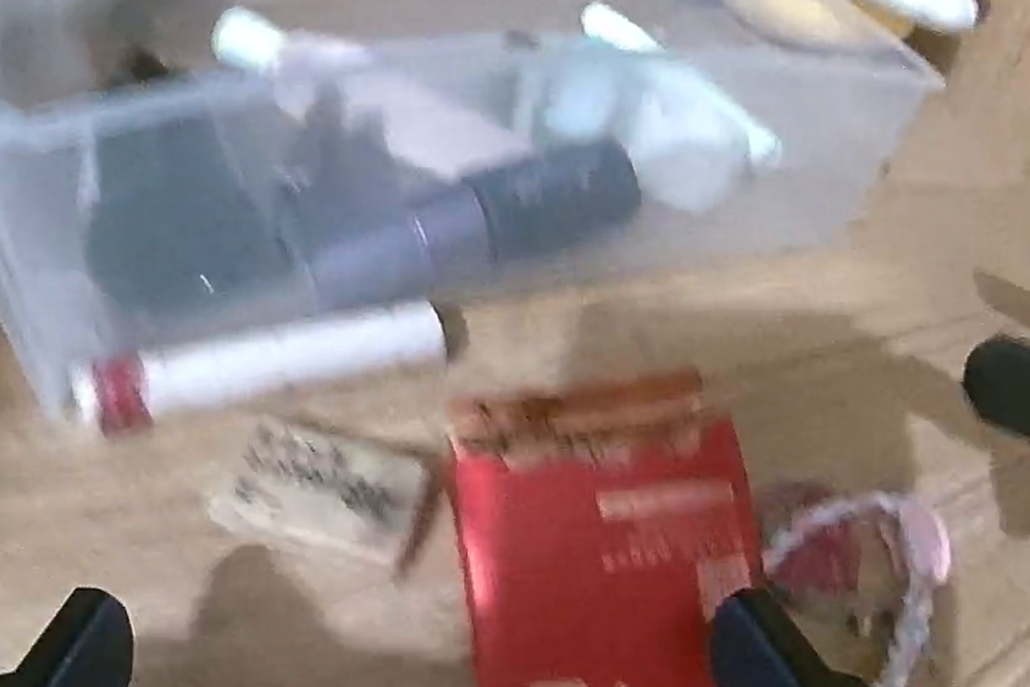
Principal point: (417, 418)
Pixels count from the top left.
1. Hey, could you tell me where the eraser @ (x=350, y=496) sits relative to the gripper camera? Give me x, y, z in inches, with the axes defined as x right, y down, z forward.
(-0.6, 0.8, 5.7)
